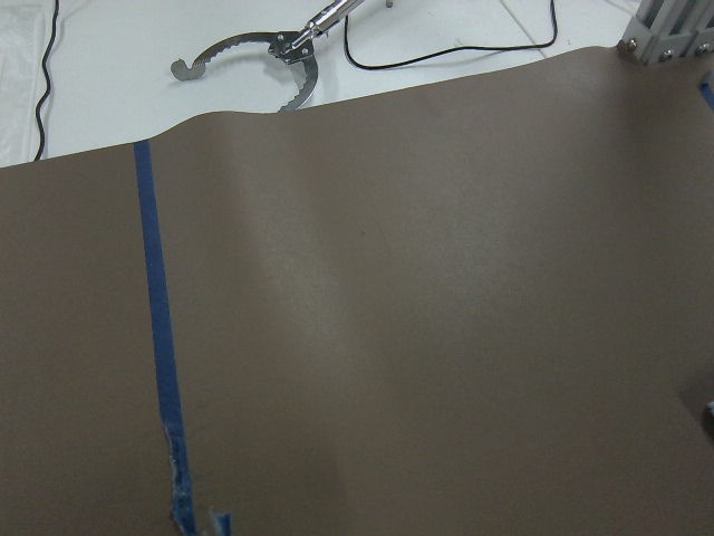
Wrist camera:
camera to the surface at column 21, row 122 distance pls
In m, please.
0.510 m
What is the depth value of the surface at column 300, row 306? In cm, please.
28.4 cm
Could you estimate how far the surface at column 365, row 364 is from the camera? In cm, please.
26.6 cm
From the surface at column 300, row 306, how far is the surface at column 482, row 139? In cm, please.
17.4 cm
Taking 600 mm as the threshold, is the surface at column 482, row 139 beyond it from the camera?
No
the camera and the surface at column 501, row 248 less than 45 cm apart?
Yes
